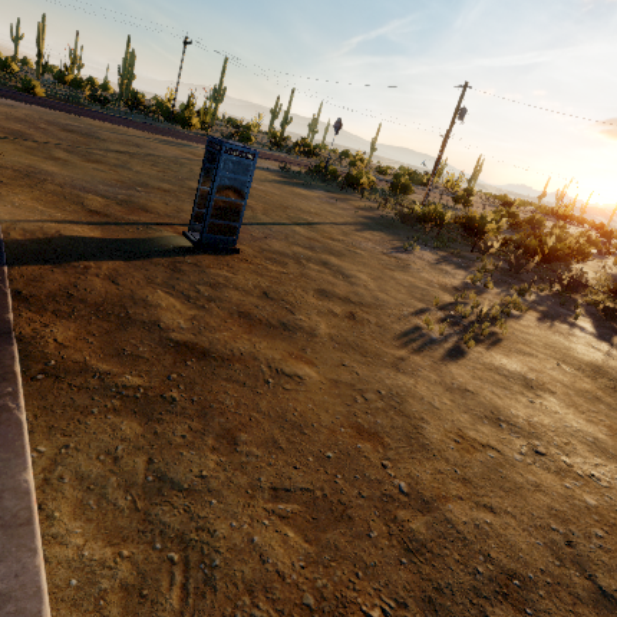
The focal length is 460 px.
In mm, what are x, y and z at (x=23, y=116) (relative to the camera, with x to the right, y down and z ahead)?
(-14604, -9884, 23122)

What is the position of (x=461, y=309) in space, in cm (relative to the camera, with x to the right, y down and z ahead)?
(428, -2, 1284)

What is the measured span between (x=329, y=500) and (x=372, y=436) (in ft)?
4.77

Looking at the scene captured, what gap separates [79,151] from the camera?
64.5 ft

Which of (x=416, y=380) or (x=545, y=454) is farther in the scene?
(x=416, y=380)

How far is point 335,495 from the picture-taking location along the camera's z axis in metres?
4.94

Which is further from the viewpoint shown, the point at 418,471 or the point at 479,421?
the point at 479,421

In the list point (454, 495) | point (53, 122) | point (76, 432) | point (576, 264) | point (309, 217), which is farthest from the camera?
point (576, 264)

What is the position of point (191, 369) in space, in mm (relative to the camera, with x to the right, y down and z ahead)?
(-1612, 820, 6399)

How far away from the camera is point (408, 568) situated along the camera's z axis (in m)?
4.33

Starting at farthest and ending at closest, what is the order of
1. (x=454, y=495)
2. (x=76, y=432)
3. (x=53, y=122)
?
(x=53, y=122) > (x=454, y=495) > (x=76, y=432)

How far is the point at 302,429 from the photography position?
19.2 feet

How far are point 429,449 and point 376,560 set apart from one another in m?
2.20

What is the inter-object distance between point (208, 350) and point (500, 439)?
181 inches

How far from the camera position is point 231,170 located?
36.5 ft

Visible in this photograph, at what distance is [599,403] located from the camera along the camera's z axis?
965cm

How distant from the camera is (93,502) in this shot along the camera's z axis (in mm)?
4113

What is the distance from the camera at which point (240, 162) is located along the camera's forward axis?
439 inches

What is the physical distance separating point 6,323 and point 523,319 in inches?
531

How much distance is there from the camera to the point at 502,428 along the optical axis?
7.42 metres

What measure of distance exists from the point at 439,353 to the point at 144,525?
7.08m

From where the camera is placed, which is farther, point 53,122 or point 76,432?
point 53,122

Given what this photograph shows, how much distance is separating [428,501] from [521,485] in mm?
1627
